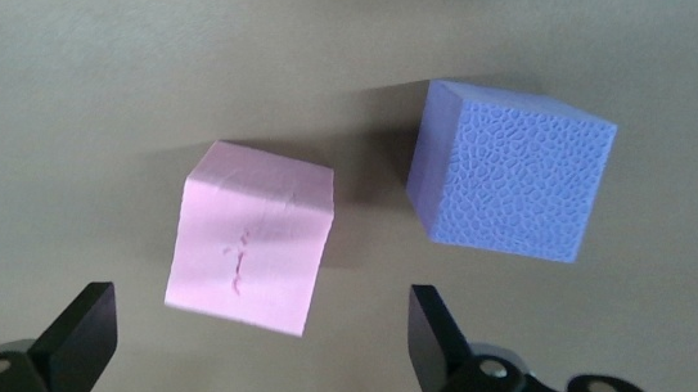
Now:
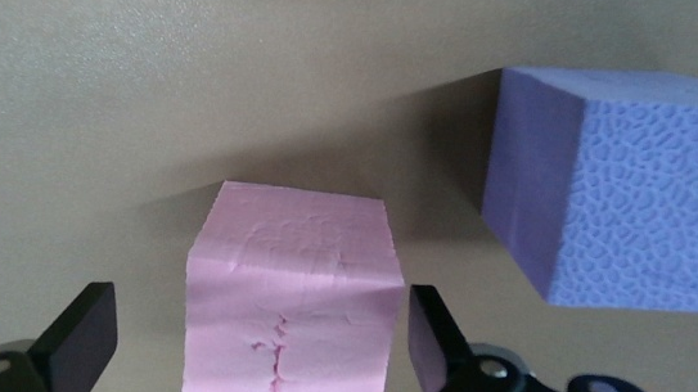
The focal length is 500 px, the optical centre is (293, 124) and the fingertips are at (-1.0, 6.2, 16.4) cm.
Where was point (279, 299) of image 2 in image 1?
[246, 217]
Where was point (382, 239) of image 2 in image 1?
[325, 190]
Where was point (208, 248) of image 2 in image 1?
[201, 176]
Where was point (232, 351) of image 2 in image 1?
[208, 253]
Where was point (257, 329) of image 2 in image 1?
[228, 238]
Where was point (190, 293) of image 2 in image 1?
[184, 205]
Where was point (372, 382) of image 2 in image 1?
[304, 285]
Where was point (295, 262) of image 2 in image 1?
[260, 193]
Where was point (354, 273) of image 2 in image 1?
[300, 204]
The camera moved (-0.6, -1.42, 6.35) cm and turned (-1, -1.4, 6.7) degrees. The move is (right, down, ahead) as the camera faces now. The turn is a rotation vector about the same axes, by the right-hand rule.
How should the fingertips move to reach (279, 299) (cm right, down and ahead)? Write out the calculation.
Same point in image 1: (246, 217)
Lens distortion: small
Corrected for the turn = (246, 217) rotated by (1, 1.4, -6.7) degrees = (269, 212)
Disparity in y = 212 - 299 = -87 px
Pixels from centre = 212 - 124 = 88 px
Depth = (focal length * move down - pixels from centre * move ahead) / disparity = (500 * (-1.42) - 88 * 6.35) / (-87) = (-710 - 558.8) / (-87) = -1268.8 / (-87) = 14.6 cm
Right of the camera = (x - centre x) * depth / focal length = (279 - 293) * 14.6 / 500 = -0.4 cm
Down from the camera = (y - centre y) * depth / focal length = (299 - 124) * 14.6 / 500 = 5.1 cm
Offset = (right, down, depth) - fingertips = (-0.4, 5.1, 14.6) - (-1.0, 6.2, 16.4) = (0.6, -1.1, -1.8) cm
Between the fingers? maybe
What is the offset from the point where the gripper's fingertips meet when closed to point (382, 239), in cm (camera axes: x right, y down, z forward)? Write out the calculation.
Same point in image 1: (325, 190)
Lens distortion: small
Corrected for the turn = (325, 190) rotated by (1, 1.4, -6.7) degrees = (344, 176)
Disparity in y = 176 - 239 = -63 px
Pixels from centre = 176 - 124 = 52 px
Depth = (focal length * move down - pixels from centre * move ahead) / disparity = (500 * (-1.42) - 52 * 6.35) / (-63) = (-710 - 330.2) / (-63) = -1040.2 / (-63) = 16.5 cm
Right of the camera = (x - centre x) * depth / focal length = (382 - 293) * 16.5 / 500 = 2.9 cm
Down from the camera = (y - centre y) * depth / focal length = (239 - 124) * 16.5 / 500 = 3.8 cm
Offset = (right, down, depth) - fingertips = (2.9, 3.8, 16.5) - (-1.0, 6.2, 16.4) = (3.9, -2.4, 0.1) cm
Between the fingers? no
